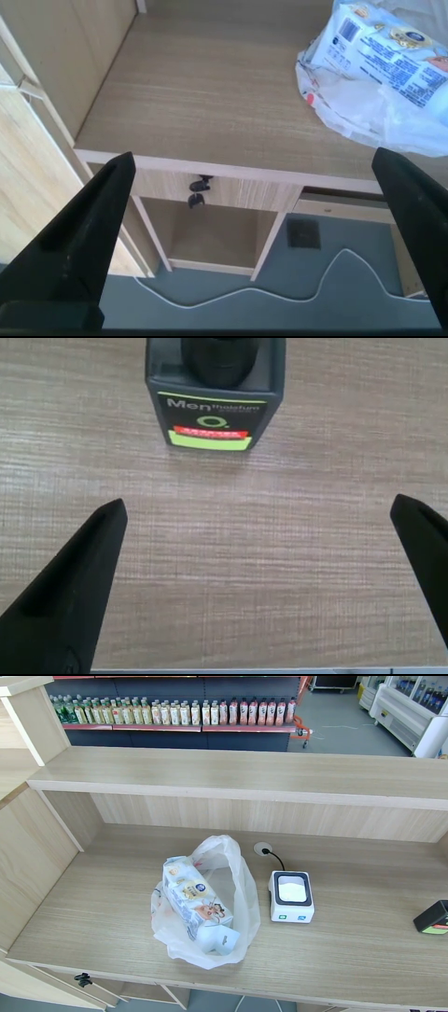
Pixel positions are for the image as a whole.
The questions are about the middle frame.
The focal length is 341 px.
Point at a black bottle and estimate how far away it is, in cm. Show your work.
Position in the image: (215, 390)
Opposite edges: (150, 394), (283, 394)
Size in pixels = 283 - 150 = 133 px
Real size: about 6.0 cm
Depth = focal length * real size / size in pixels = 341 * 6.0 / 133 = 15.4 cm
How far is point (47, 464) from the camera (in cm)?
23.1
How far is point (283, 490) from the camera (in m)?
0.250
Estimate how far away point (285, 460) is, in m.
0.251
